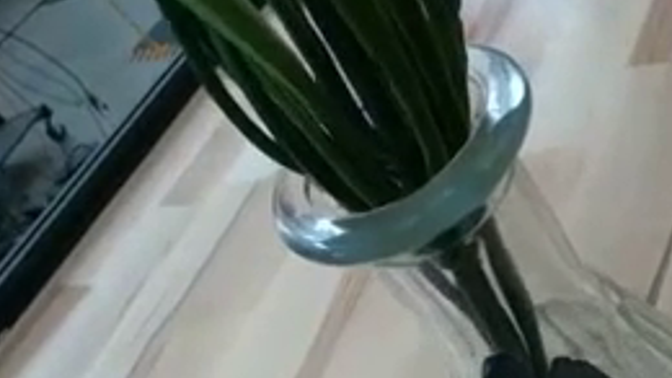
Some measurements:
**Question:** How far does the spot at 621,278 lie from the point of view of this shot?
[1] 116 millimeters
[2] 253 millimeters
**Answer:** 2

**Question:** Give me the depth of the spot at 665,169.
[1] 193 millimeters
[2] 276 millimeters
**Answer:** 2

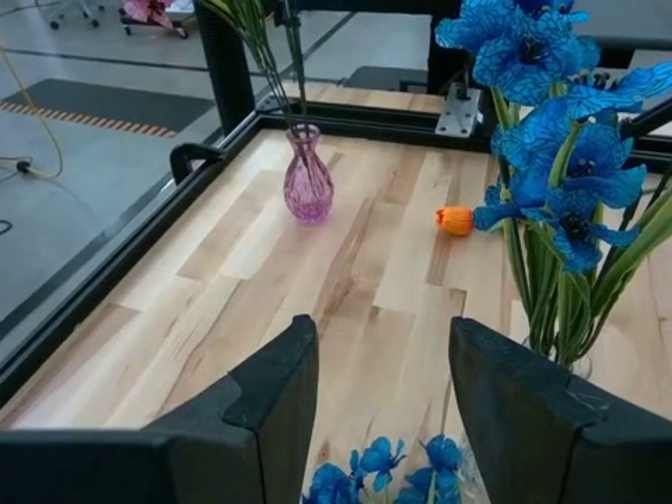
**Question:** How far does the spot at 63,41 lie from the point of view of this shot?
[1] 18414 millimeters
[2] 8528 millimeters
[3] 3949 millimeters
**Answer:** 3

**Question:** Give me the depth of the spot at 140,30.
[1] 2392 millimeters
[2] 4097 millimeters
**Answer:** 2

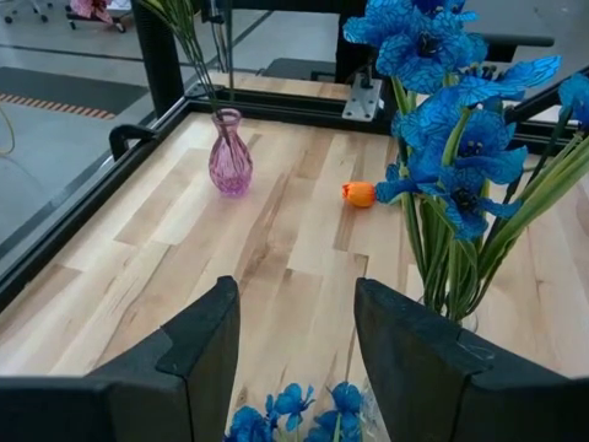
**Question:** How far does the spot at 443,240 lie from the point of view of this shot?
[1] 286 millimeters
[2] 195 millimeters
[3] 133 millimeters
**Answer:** 2

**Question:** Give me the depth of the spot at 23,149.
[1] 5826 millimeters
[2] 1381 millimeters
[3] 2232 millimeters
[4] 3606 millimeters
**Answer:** 3

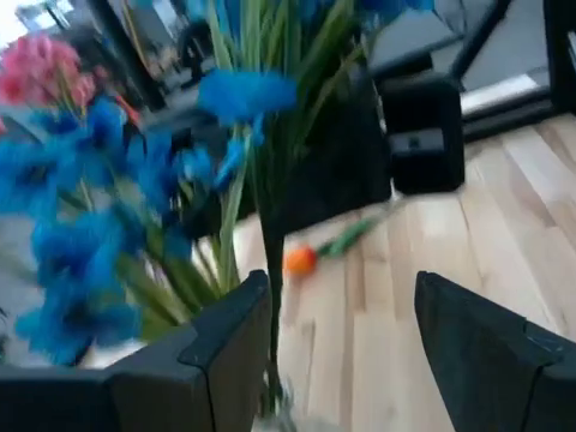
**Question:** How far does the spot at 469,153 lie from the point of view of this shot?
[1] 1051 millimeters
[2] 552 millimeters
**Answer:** 2

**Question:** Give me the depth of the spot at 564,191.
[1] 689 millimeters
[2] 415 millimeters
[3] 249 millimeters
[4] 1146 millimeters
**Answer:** 2

